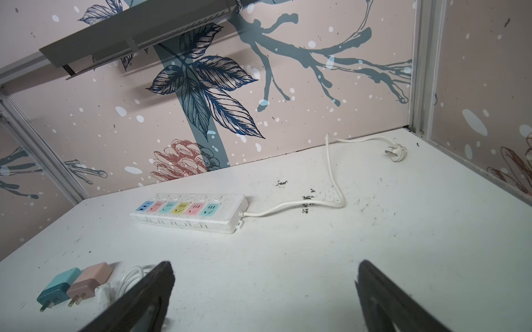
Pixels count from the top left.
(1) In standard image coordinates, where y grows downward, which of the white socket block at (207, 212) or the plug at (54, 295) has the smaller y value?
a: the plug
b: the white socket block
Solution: b: the white socket block
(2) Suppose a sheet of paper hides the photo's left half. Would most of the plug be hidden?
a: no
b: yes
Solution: b: yes
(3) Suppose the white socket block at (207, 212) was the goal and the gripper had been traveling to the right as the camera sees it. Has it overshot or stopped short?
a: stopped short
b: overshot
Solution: b: overshot
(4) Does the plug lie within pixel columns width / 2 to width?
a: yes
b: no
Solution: b: no
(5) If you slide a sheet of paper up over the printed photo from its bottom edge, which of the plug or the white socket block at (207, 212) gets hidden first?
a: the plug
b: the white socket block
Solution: a: the plug
